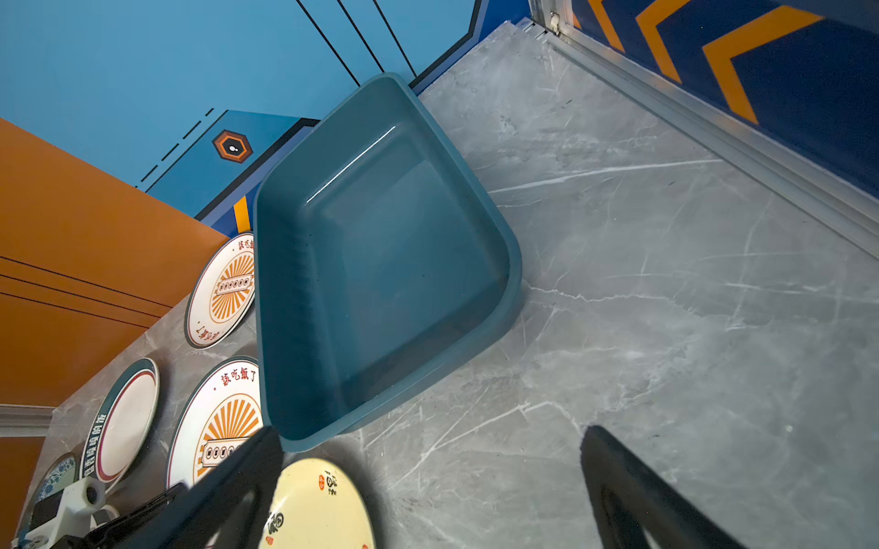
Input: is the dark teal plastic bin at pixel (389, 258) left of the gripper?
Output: yes
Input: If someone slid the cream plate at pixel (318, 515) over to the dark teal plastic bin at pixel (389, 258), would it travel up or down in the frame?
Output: up
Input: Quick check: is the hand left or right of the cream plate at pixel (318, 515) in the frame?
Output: right
